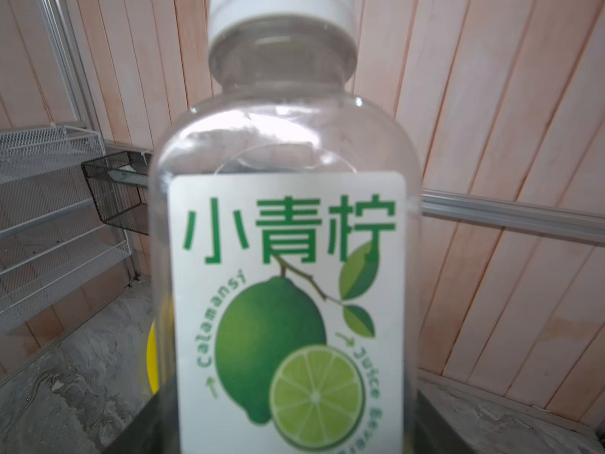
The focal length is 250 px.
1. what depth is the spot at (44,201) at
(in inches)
It's roughly 21.1 inches from the lens.
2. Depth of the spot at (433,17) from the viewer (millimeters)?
The camera is 368 millimeters from the spot at (433,17).
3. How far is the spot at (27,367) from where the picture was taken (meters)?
The depth is 0.522 meters.
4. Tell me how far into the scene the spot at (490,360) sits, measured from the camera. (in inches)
Looks like 21.8 inches.
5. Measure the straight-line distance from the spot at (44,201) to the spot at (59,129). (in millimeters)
154 millimeters or so.
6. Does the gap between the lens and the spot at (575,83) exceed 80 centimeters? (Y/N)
N
